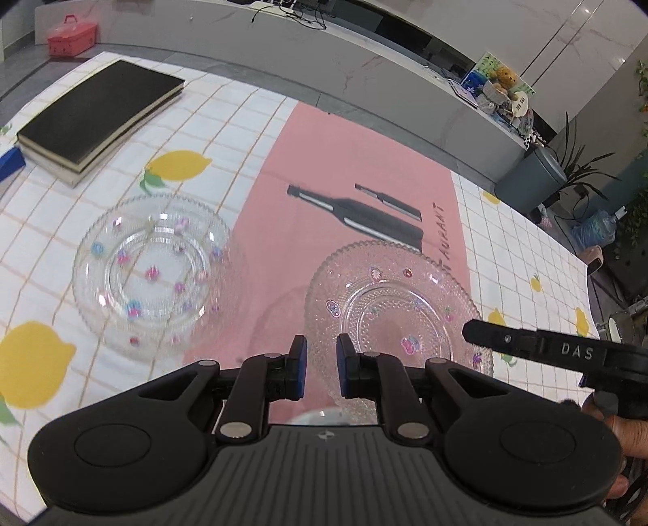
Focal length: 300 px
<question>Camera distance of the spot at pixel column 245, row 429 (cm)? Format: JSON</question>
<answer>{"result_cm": 6.1}</answer>
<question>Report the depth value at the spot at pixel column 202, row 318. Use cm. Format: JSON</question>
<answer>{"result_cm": 22.7}</answer>
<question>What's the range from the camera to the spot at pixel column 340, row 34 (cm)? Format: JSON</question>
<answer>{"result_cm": 106.1}</answer>
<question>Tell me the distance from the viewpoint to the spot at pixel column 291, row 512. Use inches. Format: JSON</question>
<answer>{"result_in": 1.5}</answer>
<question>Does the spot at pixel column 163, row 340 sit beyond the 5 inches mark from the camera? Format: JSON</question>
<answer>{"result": true}</answer>
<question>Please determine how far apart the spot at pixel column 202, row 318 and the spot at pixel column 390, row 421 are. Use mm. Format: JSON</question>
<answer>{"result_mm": 199}</answer>
